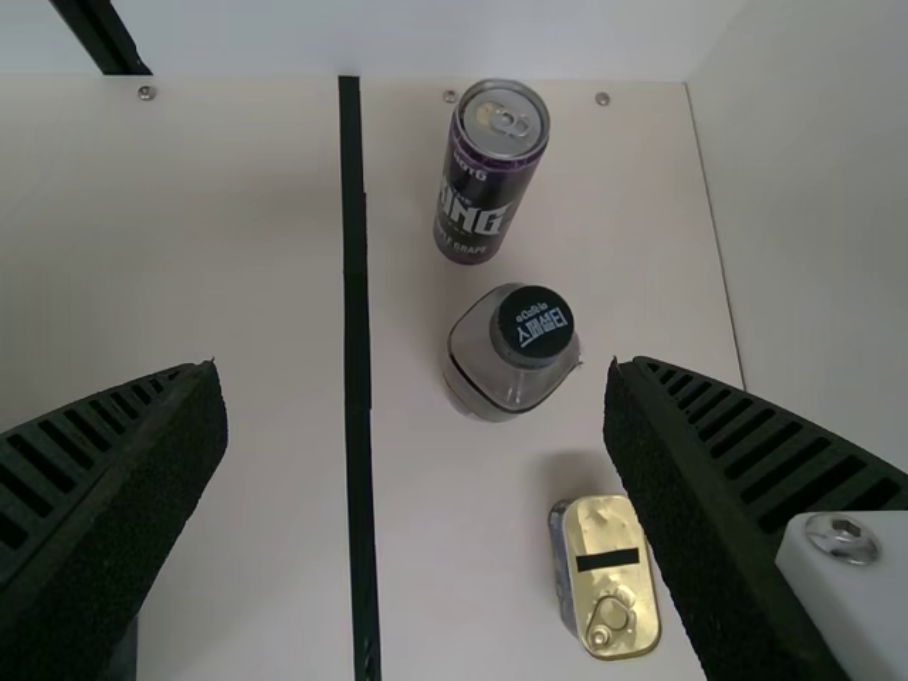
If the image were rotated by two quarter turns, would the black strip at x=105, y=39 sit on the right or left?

right

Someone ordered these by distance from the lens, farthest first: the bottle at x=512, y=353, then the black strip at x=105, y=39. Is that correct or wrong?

wrong

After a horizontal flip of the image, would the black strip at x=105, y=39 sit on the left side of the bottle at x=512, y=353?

no

